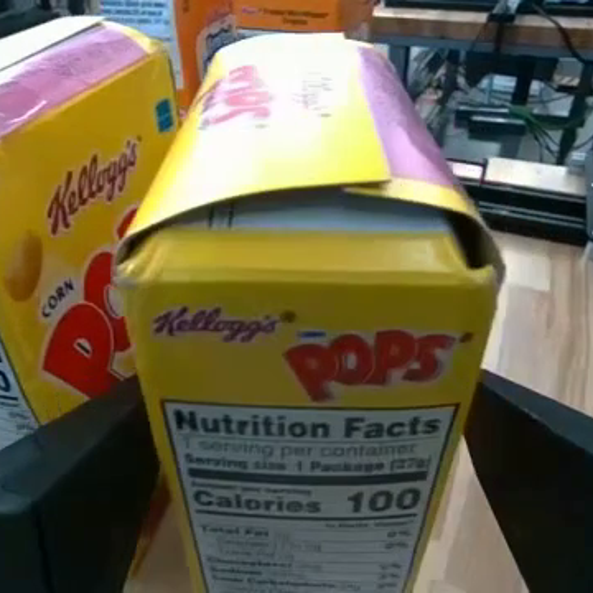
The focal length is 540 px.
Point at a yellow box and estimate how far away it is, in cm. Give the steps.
Position in the image: (310, 270)
Edges: (127, 313), (493, 313)
Span in the image = 493 - 127 = 366 px
Actual span ≈ 4.3 cm
Distance from the camera = focal length × actual span / span in the image = 540 × 4.3 / 366 = 6.3 cm
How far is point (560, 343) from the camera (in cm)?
42.2
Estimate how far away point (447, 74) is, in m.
2.619
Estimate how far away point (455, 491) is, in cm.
32.4
